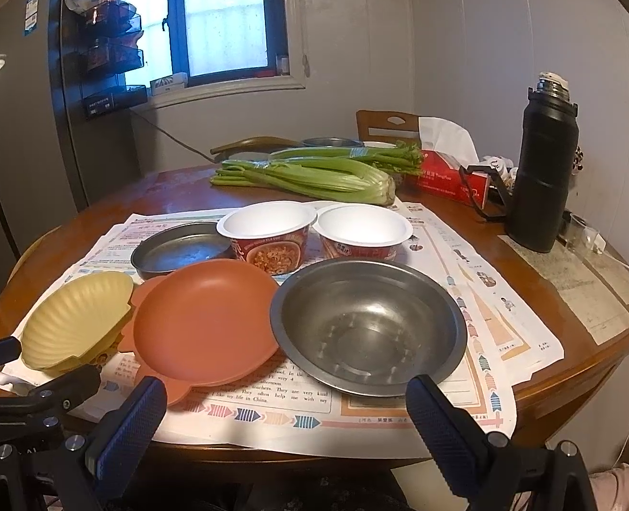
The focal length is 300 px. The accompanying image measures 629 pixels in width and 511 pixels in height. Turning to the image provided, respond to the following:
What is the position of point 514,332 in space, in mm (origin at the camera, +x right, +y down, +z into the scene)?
(204, 69, 239)

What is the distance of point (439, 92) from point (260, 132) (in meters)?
0.935

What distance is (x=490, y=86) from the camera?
0.843m

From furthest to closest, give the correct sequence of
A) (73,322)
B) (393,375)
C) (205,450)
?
(73,322) → (393,375) → (205,450)

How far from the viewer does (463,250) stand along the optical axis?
0.374 m

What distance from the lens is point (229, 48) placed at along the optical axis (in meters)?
1.282

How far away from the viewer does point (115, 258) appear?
358 mm

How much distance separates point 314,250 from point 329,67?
1370 millimetres

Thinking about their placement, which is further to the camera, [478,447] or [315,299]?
[315,299]

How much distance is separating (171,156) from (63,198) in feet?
2.369

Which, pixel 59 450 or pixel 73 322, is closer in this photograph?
pixel 59 450

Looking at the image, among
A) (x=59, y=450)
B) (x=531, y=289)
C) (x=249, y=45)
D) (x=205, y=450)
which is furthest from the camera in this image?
(x=249, y=45)

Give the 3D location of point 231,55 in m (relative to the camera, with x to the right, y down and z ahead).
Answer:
(-0.419, -1.127, 1.309)

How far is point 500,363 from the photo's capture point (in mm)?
207

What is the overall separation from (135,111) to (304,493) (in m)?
1.707

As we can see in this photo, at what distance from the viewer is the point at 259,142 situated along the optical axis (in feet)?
4.572

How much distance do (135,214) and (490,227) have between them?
2.168 feet

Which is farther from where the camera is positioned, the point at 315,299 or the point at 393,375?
the point at 315,299

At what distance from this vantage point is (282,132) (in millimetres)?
1450

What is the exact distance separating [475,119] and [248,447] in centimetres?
130.5

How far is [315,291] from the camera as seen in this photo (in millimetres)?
247

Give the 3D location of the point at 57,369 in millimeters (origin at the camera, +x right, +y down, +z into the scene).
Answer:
(-216, 89, 162)

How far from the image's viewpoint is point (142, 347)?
0.198 metres
